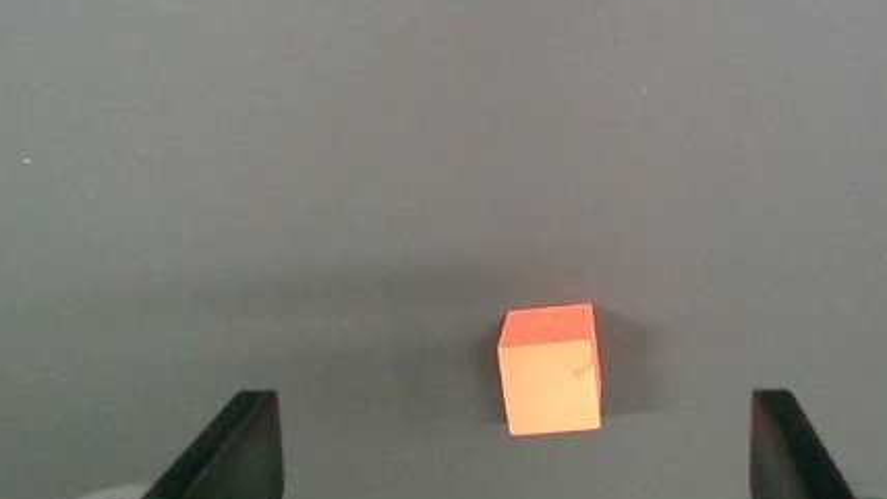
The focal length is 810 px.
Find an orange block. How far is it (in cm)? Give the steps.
Position in the image: (550, 344)
Endpoints: (544, 309), (554, 431)
Apparent size = sqrt((554 - 544)**2 + (431 - 309)**2) = 122 px
Physical size ~ 8.0 cm
Distance = focal length * physical size / apparent size = 810 * 8.0 / 122 = 53.1 cm
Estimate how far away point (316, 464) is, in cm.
59.8
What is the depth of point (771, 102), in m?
0.533
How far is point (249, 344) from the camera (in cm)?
58.5
